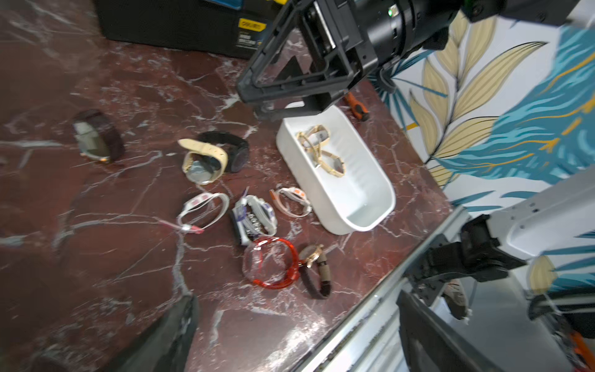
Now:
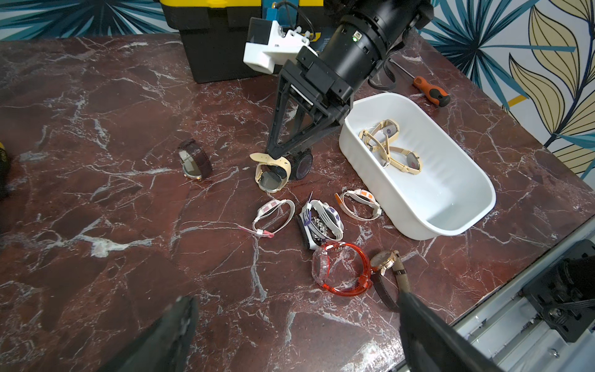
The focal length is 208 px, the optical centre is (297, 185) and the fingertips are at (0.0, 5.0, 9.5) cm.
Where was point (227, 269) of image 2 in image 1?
[142, 270]
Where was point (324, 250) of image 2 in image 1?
[257, 246]
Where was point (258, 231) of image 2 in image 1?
[185, 226]
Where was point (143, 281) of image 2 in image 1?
[5, 293]
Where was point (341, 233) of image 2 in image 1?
[274, 229]
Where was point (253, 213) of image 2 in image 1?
[178, 206]
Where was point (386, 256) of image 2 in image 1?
[313, 249]
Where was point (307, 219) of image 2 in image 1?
[241, 214]
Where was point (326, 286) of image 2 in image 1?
[256, 281]
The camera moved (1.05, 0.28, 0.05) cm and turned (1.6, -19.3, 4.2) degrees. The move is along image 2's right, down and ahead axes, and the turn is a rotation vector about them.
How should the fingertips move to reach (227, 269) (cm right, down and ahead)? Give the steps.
Same point in image 1: (142, 270)
Lens distortion: small
With the camera's turn undone = (142, 270) rotated by (-1.6, 19.3, -4.2) degrees = (236, 270)
Disparity in x = 236 - 227 = 9 px, too small to triangulate
Depth ≈ 26.6 cm
Right of the camera ≈ -8.8 cm
Down from the camera ≈ 10.1 cm
Offset = (right, down, depth) - fingertips = (-8.8, 10.1, 26.6) - (0.0, 5.0, 9.5) = (-8.8, 5.1, 17.1) cm
Between the fingers? no
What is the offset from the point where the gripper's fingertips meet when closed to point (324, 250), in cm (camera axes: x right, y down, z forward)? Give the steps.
Same point in image 1: (257, 246)
Lens distortion: small
With the camera's turn undone = (257, 246) rotated by (-1.6, 19.3, -4.2) degrees = (333, 252)
Disparity in x = 333 - 324 = 9 px, too small to triangulate
Depth ≈ 26.0 cm
Right of the camera ≈ 3.5 cm
Down from the camera ≈ 7.7 cm
Offset = (right, down, depth) - fingertips = (3.5, 7.7, 26.0) - (0.0, 5.0, 9.5) = (3.5, 2.7, 16.5) cm
Between the fingers? no
